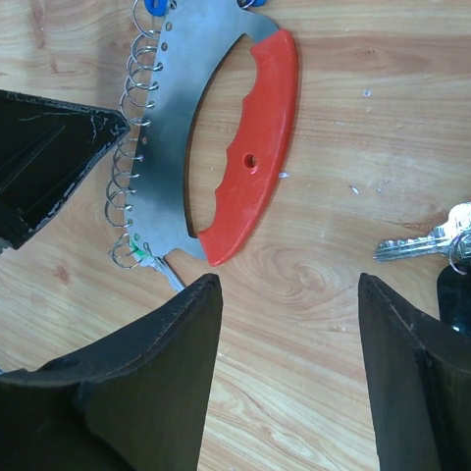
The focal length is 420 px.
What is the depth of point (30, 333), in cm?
33.6
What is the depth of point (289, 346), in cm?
21.1
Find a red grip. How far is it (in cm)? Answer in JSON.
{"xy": [258, 149], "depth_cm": 19.5}
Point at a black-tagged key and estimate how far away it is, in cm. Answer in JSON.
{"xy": [463, 289], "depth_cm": 15.9}
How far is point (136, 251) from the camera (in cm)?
25.7
